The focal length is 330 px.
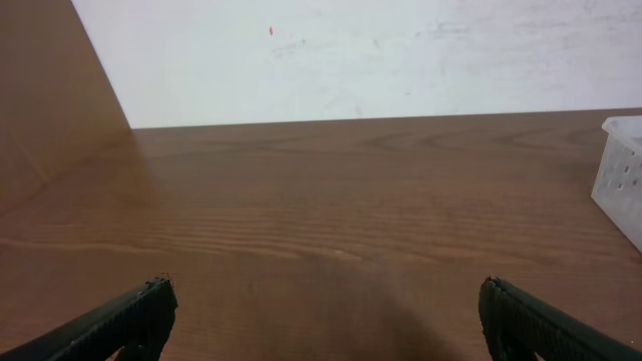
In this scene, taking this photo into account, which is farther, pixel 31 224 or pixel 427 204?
pixel 31 224

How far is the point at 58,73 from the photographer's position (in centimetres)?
55.6

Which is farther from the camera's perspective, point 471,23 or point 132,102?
point 132,102

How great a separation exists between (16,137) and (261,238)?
447 millimetres

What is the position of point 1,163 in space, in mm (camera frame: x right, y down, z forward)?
(-482, -26, 483)

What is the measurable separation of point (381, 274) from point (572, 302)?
15.3 cm

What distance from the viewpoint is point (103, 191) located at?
50.0 centimetres

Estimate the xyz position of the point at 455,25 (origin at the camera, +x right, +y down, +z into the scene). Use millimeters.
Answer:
(203, -238, 495)

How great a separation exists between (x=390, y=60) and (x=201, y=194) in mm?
367

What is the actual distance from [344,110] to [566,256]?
40.9 centimetres

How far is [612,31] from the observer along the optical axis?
18.42 inches

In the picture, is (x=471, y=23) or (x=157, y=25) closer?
(x=471, y=23)

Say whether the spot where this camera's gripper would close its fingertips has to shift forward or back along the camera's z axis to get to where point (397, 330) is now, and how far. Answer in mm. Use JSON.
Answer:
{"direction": "forward", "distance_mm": 161}

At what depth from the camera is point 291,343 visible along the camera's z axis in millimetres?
258

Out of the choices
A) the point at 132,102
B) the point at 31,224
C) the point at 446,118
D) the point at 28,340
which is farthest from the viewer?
the point at 132,102

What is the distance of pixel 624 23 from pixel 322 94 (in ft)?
1.493

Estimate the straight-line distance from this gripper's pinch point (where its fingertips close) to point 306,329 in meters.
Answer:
0.193

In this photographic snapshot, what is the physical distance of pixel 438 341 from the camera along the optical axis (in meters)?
0.245

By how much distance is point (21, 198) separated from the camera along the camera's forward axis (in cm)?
50.8

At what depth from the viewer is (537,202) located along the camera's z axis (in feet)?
1.197

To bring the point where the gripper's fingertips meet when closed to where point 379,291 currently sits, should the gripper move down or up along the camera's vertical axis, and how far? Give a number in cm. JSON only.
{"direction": "down", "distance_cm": 6.4}

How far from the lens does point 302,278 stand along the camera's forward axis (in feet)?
1.027

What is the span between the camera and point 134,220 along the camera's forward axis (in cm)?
42.6

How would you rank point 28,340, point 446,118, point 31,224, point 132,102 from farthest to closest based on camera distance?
point 132,102 → point 446,118 → point 31,224 → point 28,340

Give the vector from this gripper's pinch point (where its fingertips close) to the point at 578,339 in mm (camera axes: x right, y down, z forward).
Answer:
(48, -4, -35)

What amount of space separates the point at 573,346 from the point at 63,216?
570mm

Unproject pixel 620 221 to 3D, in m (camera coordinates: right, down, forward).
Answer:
(0.289, 0.039, 0.314)
